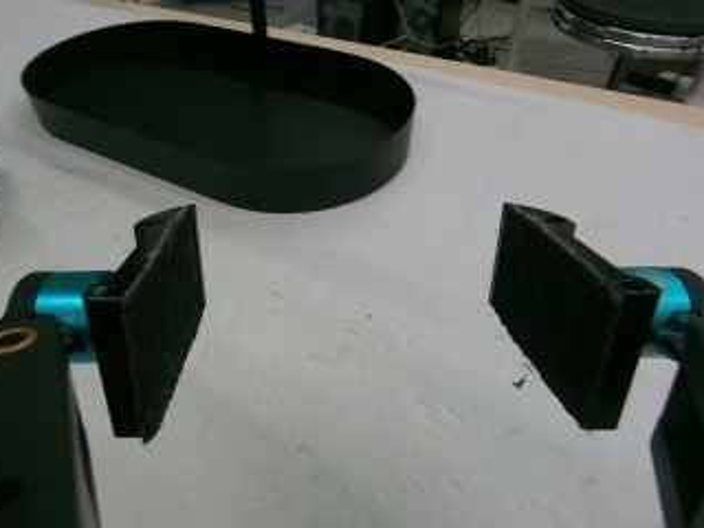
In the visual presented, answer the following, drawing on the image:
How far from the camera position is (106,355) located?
70mm

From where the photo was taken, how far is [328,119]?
1.108ft

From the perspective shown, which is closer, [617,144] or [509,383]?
[509,383]

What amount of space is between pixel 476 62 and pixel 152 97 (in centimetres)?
184.3

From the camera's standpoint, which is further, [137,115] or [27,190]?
[137,115]

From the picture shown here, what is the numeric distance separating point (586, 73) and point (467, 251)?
6.526ft

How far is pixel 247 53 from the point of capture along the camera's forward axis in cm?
37.9

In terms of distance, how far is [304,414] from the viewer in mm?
180

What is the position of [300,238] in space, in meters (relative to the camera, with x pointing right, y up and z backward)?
(-0.027, 0.013, -0.250)

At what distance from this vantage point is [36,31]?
18.39 inches

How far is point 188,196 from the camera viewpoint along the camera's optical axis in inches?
10.69

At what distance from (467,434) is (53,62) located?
0.400 metres

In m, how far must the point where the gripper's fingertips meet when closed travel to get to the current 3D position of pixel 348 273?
0.120

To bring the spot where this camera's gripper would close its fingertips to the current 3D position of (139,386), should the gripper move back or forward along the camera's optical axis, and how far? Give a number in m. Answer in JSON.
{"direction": "back", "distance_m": 0.039}

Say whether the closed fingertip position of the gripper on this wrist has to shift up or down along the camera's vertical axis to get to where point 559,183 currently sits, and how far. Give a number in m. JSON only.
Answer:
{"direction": "up", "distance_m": 0.053}

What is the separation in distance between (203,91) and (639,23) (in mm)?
801

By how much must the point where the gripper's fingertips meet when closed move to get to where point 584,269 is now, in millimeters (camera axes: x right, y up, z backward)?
(40, 5, 29)

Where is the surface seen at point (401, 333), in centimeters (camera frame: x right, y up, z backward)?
(2.1, -3.0, -20.9)

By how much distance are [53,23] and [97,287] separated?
56.4 cm

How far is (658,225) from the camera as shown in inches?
10.48

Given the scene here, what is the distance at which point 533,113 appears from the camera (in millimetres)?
351

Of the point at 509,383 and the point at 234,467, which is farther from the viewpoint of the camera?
the point at 509,383

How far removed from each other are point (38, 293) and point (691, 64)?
2.236 meters

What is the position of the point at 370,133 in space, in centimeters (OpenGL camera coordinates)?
(1.2, 8.9, -32.6)

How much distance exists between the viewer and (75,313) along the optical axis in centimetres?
7.6

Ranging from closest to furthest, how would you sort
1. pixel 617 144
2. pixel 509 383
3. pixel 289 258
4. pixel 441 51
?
1. pixel 509 383
2. pixel 289 258
3. pixel 617 144
4. pixel 441 51

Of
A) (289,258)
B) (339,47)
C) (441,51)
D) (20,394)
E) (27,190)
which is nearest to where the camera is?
(20,394)
